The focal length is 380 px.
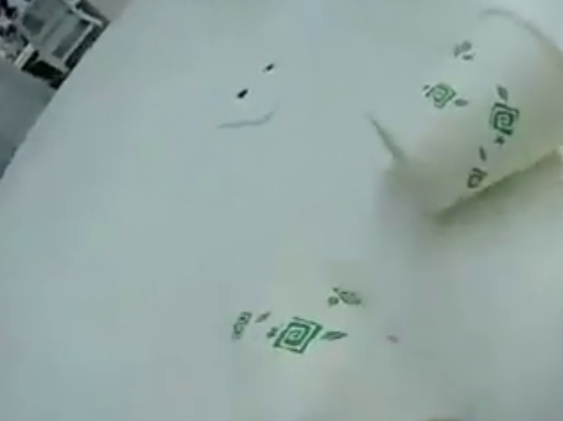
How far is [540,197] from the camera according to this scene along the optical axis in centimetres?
15.6

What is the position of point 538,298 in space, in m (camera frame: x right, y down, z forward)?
(0.114, 0.034, 0.135)

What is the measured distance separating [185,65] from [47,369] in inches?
13.59

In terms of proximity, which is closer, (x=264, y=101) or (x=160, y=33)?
(x=264, y=101)

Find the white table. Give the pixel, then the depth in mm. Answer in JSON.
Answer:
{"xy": [164, 183], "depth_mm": 297}

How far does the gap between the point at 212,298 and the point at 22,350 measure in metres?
0.230

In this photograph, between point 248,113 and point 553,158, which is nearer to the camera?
point 553,158

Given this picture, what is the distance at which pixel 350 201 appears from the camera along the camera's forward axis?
0.206 meters

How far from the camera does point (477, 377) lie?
13.1 centimetres

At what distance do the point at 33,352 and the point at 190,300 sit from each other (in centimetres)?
19.0

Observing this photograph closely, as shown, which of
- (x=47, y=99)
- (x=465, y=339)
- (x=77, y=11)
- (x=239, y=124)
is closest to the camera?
(x=465, y=339)

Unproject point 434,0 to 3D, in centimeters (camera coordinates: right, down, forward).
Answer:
(13.3, -18.1, 27.0)

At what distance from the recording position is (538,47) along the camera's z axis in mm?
121

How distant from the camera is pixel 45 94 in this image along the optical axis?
2.225 ft

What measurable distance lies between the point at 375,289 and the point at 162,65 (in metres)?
0.394

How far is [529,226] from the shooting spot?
152 mm

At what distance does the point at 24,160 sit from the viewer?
22.27 inches

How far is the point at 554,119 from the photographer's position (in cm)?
13.0

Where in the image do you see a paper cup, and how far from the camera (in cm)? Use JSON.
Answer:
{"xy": [348, 378], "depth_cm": 8.4}
